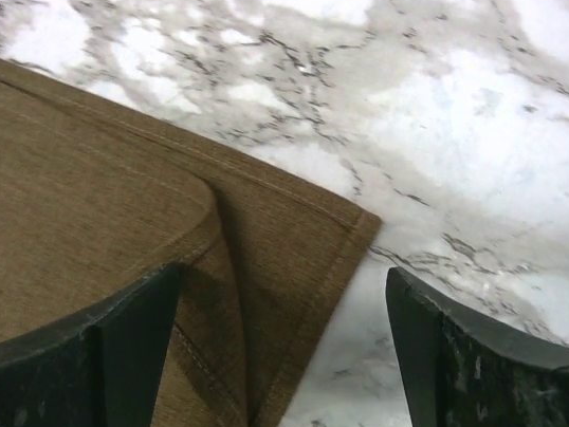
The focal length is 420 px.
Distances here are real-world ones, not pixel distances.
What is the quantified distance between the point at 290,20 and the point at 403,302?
122mm

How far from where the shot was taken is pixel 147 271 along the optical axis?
174 millimetres

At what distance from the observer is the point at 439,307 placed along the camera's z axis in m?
0.100

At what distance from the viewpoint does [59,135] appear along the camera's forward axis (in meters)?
0.182

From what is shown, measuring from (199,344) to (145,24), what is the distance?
0.449 feet

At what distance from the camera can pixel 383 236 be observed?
163 millimetres

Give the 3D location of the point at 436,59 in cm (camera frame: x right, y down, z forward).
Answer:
(6.0, -6.1, 16.3)

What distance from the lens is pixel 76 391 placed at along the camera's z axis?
3.23 inches

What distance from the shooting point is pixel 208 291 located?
16.7 cm

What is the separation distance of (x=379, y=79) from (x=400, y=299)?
0.293 ft

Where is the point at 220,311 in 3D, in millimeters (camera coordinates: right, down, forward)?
(-26, 39, 166)

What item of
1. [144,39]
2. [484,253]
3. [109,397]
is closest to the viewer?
[109,397]

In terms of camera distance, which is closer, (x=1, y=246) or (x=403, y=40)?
(x=403, y=40)

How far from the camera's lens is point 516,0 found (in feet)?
0.523

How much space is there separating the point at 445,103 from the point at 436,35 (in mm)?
27

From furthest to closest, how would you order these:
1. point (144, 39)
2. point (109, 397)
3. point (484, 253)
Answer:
point (144, 39) > point (484, 253) > point (109, 397)

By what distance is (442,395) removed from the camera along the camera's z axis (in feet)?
0.294

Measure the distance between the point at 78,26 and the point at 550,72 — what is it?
0.197m

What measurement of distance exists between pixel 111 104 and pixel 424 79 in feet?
0.430

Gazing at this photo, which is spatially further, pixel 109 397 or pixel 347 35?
pixel 347 35

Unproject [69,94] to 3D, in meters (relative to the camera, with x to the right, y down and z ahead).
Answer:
(-0.094, -0.052, 0.183)

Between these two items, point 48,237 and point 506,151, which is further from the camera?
point 48,237

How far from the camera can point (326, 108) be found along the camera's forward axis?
0.168 metres
